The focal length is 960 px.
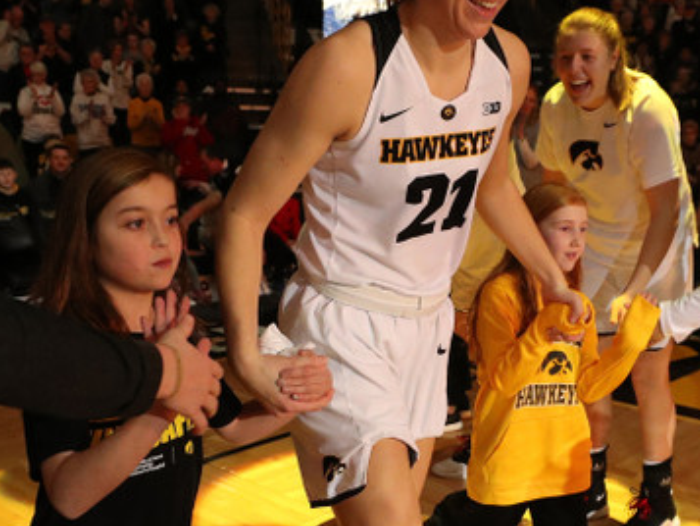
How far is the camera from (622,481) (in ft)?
14.3

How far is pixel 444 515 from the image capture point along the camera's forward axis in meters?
2.83

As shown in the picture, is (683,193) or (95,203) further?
(683,193)

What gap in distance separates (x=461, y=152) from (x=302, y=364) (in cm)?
74

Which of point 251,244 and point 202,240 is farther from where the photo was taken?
point 202,240

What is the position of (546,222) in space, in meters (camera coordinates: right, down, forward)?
(0.56, -0.11, 2.76)

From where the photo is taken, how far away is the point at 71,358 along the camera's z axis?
1055 millimetres

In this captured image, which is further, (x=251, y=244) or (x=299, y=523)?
(x=299, y=523)

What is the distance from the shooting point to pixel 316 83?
79.3 inches

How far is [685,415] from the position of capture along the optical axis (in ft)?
17.7

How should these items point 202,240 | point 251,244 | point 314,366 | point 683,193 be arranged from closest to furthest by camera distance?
point 314,366 → point 251,244 → point 683,193 → point 202,240

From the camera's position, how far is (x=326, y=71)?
202 centimetres

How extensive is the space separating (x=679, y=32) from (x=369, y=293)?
12934 mm

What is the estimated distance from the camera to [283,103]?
2.07 meters

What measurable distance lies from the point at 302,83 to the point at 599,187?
210 centimetres

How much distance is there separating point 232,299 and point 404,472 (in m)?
0.58

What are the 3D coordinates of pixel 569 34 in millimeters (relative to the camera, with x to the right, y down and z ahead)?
(798, -816, 3579)

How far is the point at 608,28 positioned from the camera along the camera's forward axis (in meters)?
3.52

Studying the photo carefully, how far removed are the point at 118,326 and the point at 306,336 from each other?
0.53 m

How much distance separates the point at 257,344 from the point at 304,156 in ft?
1.34

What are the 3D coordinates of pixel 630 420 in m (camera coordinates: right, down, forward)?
(1.57, 0.89, 5.26)

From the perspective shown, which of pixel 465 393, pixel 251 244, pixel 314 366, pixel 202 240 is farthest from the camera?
pixel 202 240

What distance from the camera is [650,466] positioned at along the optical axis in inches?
150
